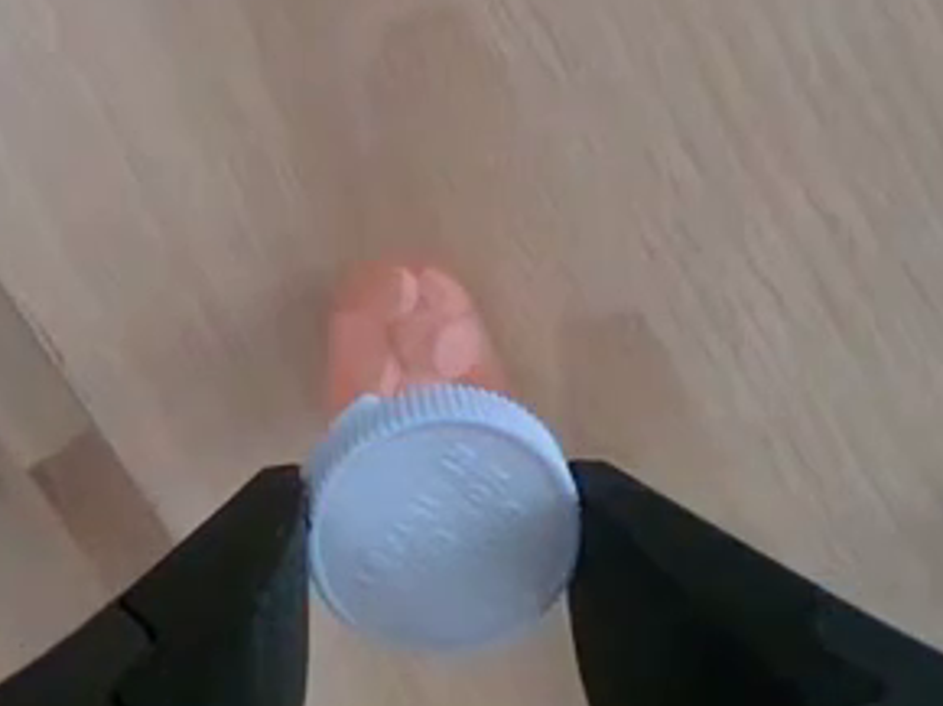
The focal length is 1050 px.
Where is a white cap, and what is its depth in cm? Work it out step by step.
Location: (440, 483)
Edge pixels: (442, 385), (442, 649)
Span in pixels = 649 − 385 = 264 px
True span ≈ 2.5 cm
Depth = focal length × true span / span in pixels = 1050 × 2.5 / 264 = 9.9 cm
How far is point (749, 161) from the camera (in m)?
0.155
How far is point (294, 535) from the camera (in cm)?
8.9
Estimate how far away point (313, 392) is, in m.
0.160
